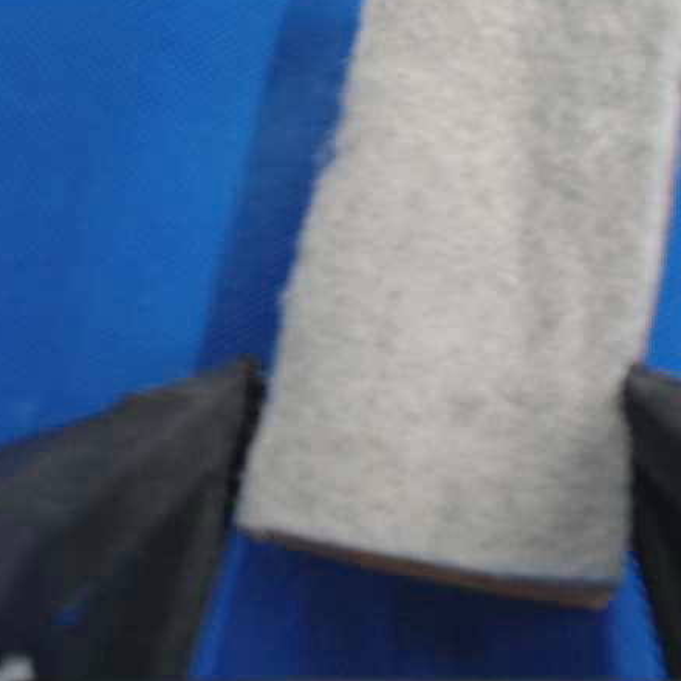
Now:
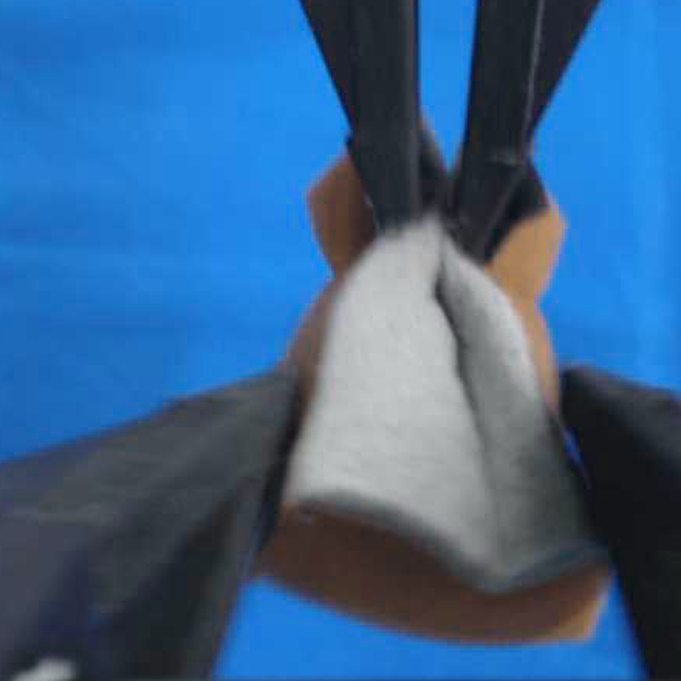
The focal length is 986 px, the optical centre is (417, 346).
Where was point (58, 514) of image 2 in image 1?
on the gripper
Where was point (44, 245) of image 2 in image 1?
out of view
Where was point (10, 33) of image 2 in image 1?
out of view
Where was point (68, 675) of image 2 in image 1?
on the gripper
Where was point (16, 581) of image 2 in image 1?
on the gripper
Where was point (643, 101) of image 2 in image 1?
out of view
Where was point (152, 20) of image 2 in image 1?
out of view
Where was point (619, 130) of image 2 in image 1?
out of view
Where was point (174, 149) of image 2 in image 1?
out of view
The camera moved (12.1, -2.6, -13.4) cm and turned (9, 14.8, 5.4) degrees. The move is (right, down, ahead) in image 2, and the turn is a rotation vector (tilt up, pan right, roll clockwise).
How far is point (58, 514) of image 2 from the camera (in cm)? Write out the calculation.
Match in image 1: it moves with the camera, so can't triangulate
Depth: about 9.4 cm
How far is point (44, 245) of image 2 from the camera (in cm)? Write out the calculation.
Match in image 1: out of view, so can't triangulate
Depth: about 31.7 cm
